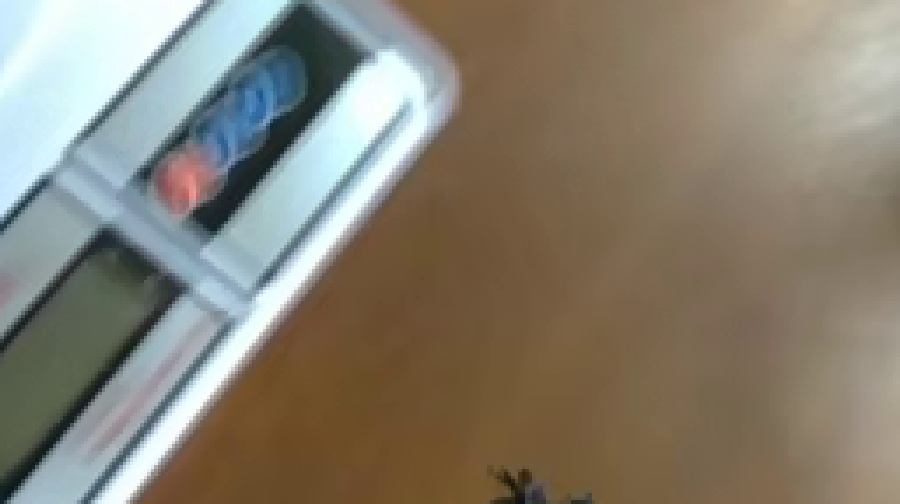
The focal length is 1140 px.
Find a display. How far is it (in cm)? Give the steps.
Position in the image: (61, 351)
Opposite edges: (11, 334), (86, 397)
Span in pixels = √((86 - 11)² + (397 - 334)²) = 98 px
Actual span ≈ 2.2 cm
Depth = focal length · actual span / span in pixels = 1140 · 2.2 / 98 = 25.6 cm
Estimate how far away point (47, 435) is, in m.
0.259
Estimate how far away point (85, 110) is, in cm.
27.0
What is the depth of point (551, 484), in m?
0.310
